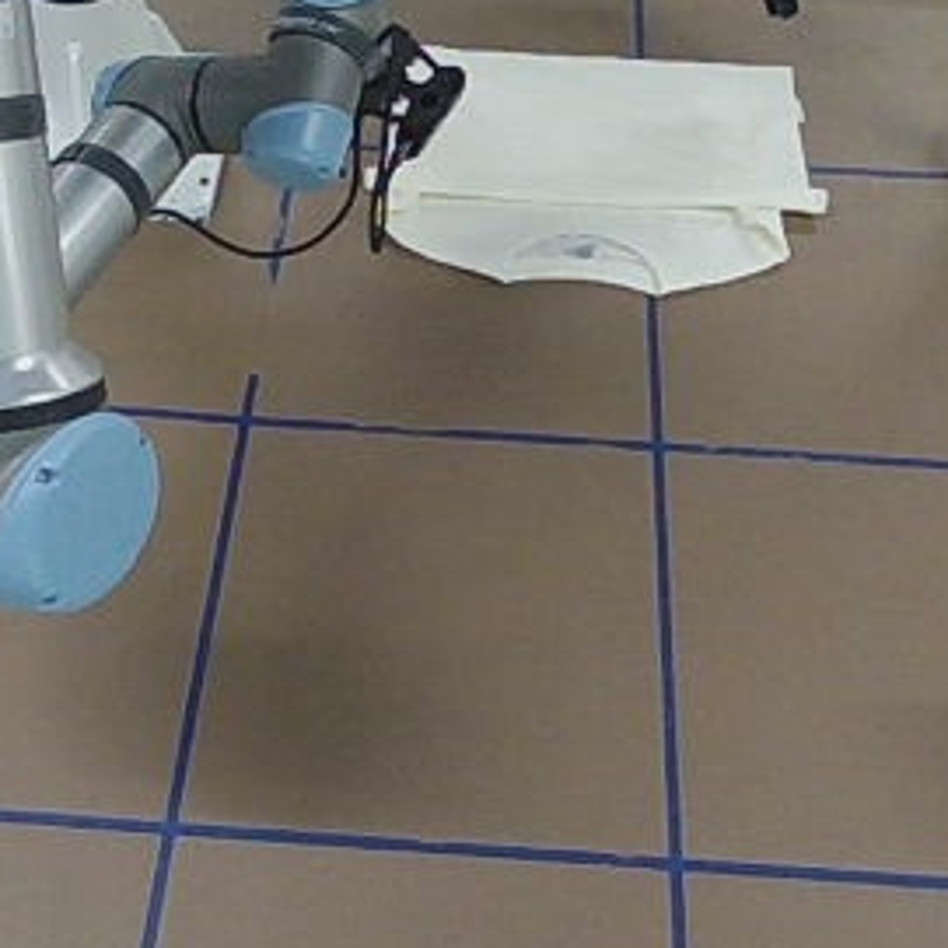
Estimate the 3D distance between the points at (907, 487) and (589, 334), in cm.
34.1
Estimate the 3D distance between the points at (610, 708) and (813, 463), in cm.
33.0
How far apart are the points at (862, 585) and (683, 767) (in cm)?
24.7
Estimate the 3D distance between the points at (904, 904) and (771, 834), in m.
0.108
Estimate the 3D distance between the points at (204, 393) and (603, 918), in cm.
61.7
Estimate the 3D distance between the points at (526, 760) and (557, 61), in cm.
88.2
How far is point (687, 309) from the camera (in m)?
1.336
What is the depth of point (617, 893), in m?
0.994
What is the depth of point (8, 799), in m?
1.034
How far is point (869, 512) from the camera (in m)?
1.193
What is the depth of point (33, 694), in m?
1.089
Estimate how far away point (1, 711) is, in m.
1.080
